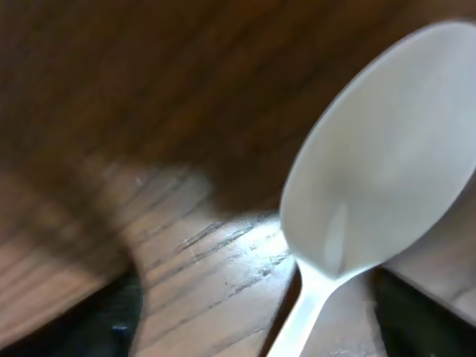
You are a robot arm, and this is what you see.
Query: How far is the fingertip position from the white spoon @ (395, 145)?
Result: About 0.058 meters.
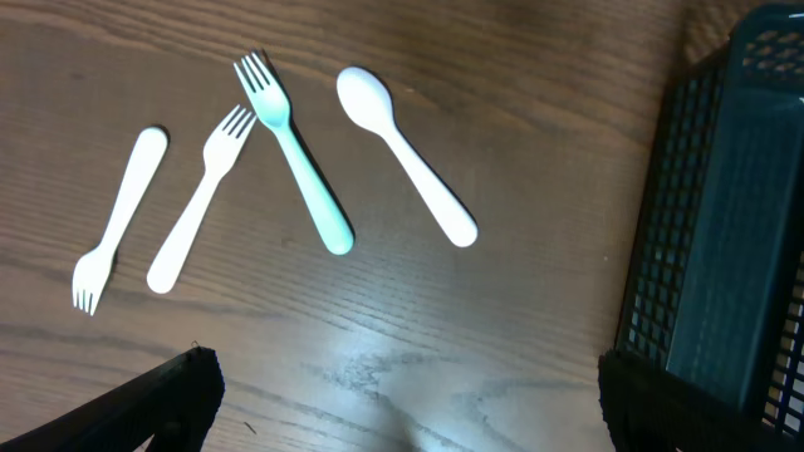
Query: How far is the fingertip position from the white spoon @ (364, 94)?
Result: About 0.246 meters.
